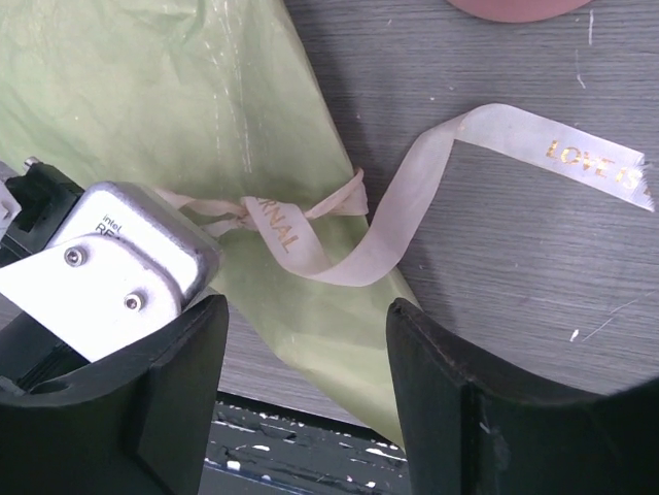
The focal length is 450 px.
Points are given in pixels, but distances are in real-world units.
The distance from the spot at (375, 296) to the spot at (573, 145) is 5.4 inches.
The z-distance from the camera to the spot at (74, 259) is 4.6 inches.
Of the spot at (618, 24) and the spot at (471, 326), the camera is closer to the spot at (618, 24).
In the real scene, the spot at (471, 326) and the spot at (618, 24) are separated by 7.2 inches, point to point.
